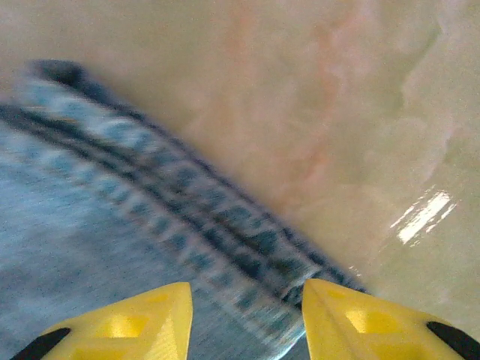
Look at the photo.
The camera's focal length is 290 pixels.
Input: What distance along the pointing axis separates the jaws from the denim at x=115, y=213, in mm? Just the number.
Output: 38
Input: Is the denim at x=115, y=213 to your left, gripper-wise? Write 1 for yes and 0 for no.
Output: 1
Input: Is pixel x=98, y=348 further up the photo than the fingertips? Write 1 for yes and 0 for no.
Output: 0
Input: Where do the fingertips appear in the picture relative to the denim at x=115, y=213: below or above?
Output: below
